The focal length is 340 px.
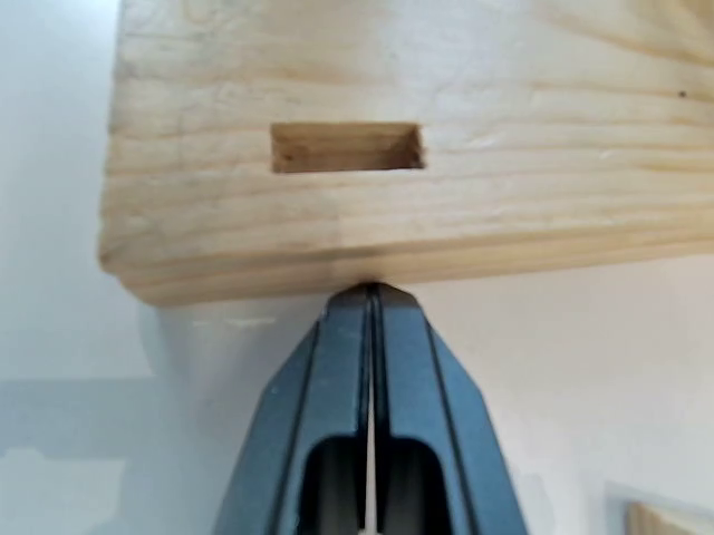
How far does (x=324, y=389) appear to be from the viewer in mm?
61

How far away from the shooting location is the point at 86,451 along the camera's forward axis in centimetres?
8.3

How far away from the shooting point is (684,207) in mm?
94

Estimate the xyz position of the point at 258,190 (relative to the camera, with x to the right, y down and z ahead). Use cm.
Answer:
(-2.3, -2.1, 7.5)

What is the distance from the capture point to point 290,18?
0.09 metres

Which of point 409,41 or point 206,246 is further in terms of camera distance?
point 409,41

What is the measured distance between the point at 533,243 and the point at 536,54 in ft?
0.19

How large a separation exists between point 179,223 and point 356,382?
50 mm

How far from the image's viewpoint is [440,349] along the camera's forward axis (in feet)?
0.22

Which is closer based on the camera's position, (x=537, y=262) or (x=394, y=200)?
(x=394, y=200)

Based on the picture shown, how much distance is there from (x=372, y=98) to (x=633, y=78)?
0.09m

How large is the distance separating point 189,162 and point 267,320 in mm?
44

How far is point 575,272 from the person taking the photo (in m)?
0.11

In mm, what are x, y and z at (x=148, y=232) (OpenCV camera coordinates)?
(-44, -11, 71)

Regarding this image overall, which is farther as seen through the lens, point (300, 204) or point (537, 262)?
point (537, 262)

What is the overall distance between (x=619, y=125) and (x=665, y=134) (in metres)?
0.02

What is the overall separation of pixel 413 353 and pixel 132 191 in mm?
68

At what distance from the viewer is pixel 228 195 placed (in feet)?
0.24

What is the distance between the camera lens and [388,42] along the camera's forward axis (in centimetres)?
9.1

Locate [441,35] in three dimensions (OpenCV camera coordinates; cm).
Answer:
(2.2, -6.9, 9.4)

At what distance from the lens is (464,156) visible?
3.37 inches
